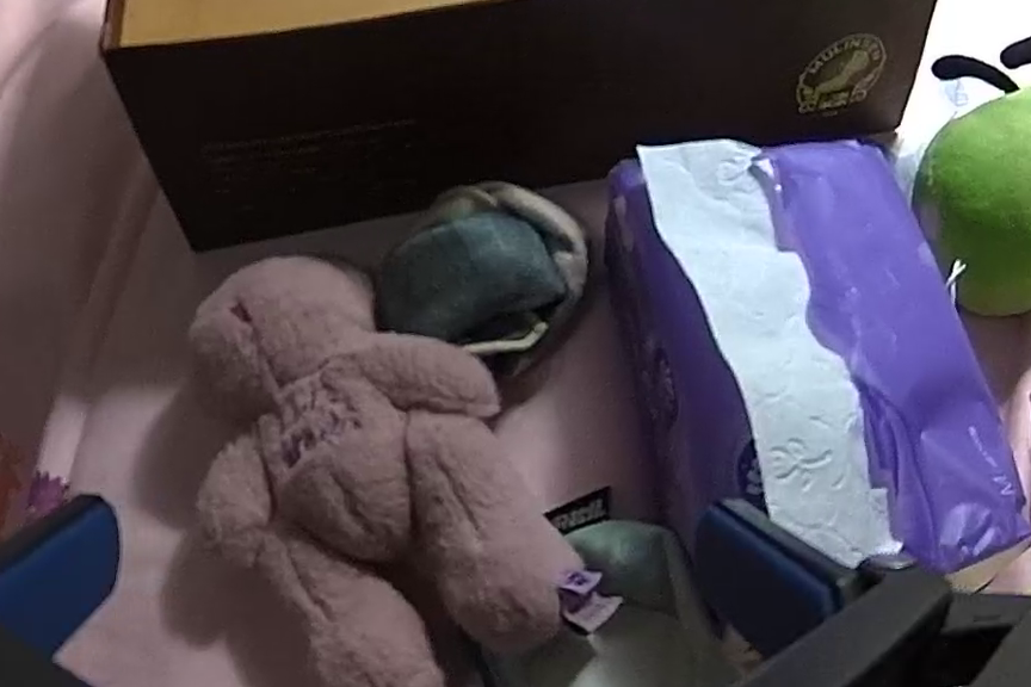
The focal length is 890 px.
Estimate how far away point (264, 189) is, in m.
0.337
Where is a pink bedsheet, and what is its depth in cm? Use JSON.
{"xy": [44, 268], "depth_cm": 39.5}
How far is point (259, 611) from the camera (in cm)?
27.2
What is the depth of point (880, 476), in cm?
20.4
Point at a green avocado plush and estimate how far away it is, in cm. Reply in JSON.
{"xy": [1026, 183], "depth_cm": 25.4}
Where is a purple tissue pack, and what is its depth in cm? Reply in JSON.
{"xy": [880, 301], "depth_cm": 23.7}
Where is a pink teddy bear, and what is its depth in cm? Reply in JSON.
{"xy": [363, 474], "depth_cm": 25.1}
